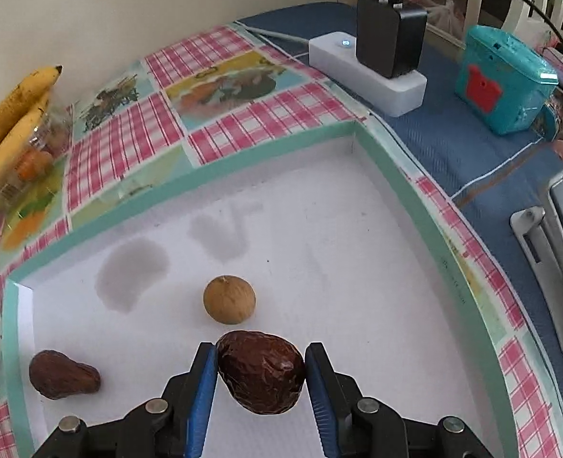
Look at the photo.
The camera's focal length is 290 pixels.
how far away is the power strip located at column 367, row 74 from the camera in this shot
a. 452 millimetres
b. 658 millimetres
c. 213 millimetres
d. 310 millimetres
c
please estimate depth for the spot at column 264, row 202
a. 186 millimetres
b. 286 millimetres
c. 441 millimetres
a
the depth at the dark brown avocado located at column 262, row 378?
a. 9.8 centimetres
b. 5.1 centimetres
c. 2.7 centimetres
a
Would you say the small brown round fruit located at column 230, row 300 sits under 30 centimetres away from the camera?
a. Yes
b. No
a
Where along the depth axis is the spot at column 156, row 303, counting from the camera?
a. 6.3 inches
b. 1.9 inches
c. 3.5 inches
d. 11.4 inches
a
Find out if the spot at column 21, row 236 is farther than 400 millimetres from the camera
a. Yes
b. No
b
